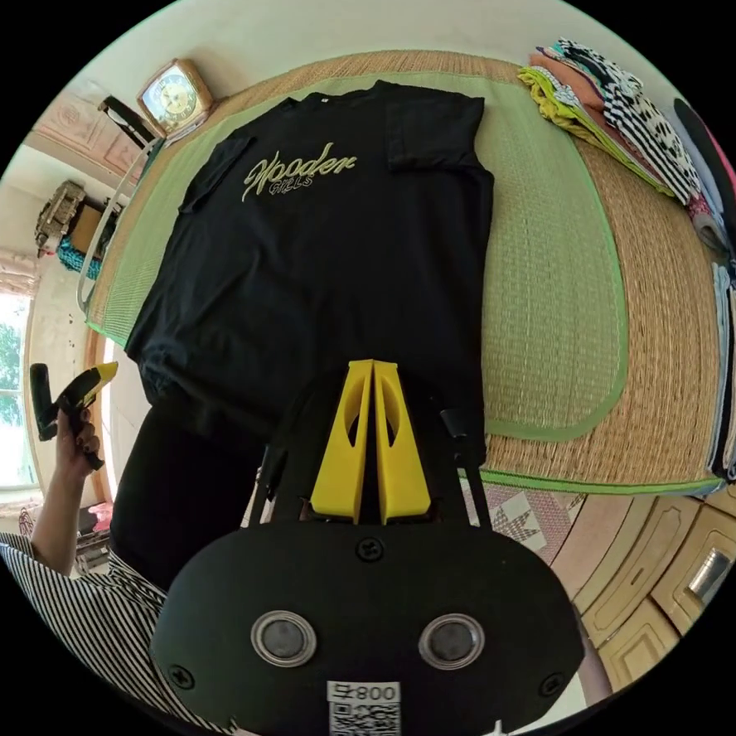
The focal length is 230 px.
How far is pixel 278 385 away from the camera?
0.781ft

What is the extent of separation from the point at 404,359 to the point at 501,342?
92 millimetres

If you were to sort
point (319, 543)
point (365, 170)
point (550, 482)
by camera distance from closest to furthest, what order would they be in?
1. point (319, 543)
2. point (550, 482)
3. point (365, 170)

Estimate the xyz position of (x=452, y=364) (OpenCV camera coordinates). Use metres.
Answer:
(0.074, -0.003, 0.197)

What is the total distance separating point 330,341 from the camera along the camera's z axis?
23.1 centimetres

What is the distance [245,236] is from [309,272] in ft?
0.470

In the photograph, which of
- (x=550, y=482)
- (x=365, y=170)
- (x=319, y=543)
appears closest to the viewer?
(x=319, y=543)

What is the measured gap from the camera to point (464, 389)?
0.632ft

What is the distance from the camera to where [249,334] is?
0.844 ft

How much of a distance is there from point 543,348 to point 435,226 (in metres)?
0.163

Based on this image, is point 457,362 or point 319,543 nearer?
point 319,543

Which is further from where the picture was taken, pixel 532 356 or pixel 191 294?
pixel 191 294

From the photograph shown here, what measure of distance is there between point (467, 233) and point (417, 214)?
59mm

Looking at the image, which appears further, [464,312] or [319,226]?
[319,226]

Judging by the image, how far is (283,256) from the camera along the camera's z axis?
10.18 inches

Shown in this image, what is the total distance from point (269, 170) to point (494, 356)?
435 millimetres

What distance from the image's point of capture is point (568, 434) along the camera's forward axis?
171mm

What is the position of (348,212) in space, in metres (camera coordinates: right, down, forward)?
(-0.023, -0.186, 0.243)

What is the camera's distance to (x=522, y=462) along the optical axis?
18.1 cm

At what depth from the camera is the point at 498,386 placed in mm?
192

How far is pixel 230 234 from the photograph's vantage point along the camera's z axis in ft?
0.954

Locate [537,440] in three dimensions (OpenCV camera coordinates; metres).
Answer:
(0.160, 0.068, 0.179)

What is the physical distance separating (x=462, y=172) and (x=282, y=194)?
24.8 cm
